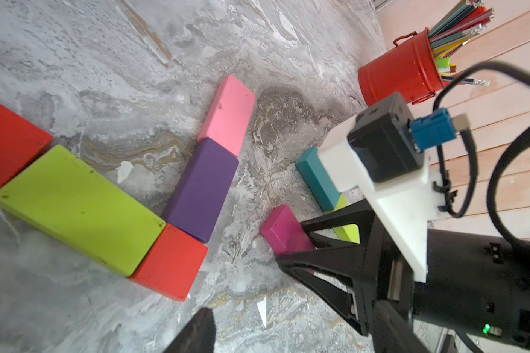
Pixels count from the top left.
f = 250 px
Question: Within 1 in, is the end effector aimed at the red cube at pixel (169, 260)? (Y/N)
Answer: N.

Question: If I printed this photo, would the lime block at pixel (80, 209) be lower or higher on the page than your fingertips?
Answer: Higher.

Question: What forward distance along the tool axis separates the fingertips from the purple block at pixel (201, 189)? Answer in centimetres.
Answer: Around 8 cm.

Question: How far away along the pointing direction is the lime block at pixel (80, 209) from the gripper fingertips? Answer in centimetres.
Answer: Around 3 cm.

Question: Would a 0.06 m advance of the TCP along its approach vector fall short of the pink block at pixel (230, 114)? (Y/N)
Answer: Y.

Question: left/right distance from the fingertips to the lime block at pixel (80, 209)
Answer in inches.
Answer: Left 4 in.

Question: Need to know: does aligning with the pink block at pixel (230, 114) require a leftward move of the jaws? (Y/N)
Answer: Y.

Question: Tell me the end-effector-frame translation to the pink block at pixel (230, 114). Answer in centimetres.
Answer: Left 5 cm, up 4 cm, forward 13 cm.

